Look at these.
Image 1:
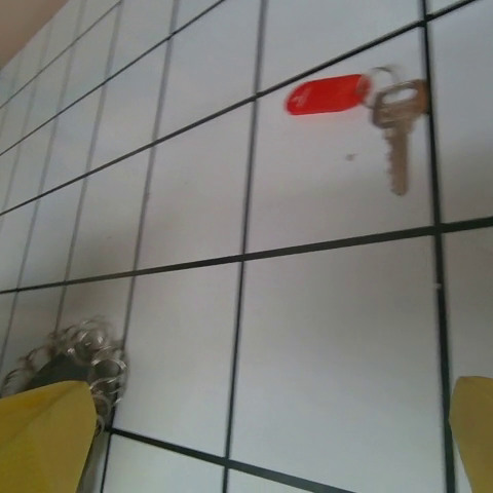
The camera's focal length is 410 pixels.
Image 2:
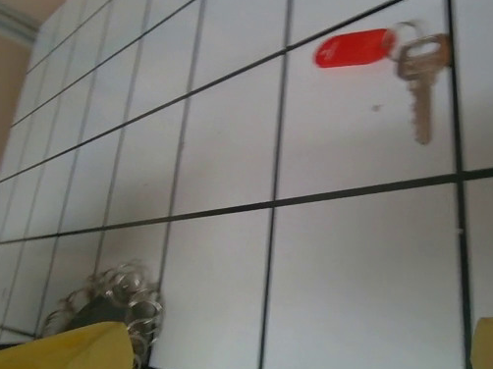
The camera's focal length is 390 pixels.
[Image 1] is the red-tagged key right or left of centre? Right
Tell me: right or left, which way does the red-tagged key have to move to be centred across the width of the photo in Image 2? Left
